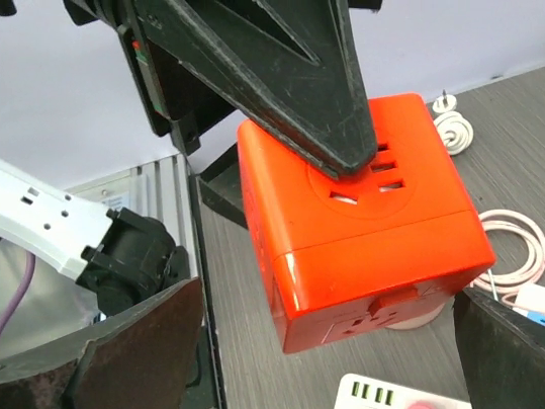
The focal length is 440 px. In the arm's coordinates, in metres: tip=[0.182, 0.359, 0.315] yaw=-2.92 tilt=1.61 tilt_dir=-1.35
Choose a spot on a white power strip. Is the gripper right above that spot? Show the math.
White power strip: pixel (372, 400)
Where the gripper would land: (326, 293)
Offset right in the picture: about -0.001 m
Offset up in the picture: about 0.066 m, ignoring height (the point only appears below the landing spot because of the viewpoint)
Picture right, in the arm's axes = (cos(yaw), sin(yaw)) = (cos(-2.92), sin(-2.92)) = (-0.976, -0.220)
Picture up, in the arm's axes = (-sin(yaw), cos(yaw)) = (0.220, -0.976)
Move = offset right * picture right + offset up * picture up = -0.001 * (-0.976, -0.220) + 0.066 * (0.220, -0.976) = (0.015, -0.064) m
Goal = tip + move = (0.182, 0.359) + (0.015, -0.064) = (0.197, 0.295) m
Distance to move = sqrt(0.015^2 + (-0.064)^2) = 0.066 m
Lined up (within 0.02 m)? 0.066 >= 0.02, so no
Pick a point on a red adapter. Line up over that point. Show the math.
Red adapter: pixel (369, 240)
Where the gripper would land: (326, 293)
Offset right in the picture: about 0.017 m
Offset up in the picture: about -0.010 m, ignoring height (the point only appears above the landing spot because of the viewpoint)
Picture right, in the arm's axes = (cos(yaw), sin(yaw)) = (cos(-2.92), sin(-2.92)) = (-0.976, -0.220)
Picture up, in the arm's axes = (-sin(yaw), cos(yaw)) = (0.220, -0.976)
Move = offset right * picture right + offset up * picture up = 0.017 * (-0.976, -0.220) + (-0.010) * (0.220, -0.976) = (-0.019, 0.006) m
Goal = tip + move = (0.182, 0.359) + (-0.019, 0.006) = (0.163, 0.365) m
Distance to move = sqrt((-0.019)^2 + 0.006^2) = 0.01992 m
Lined up before the move (within 0.02 m)? 0.01992 < 0.02, so yes
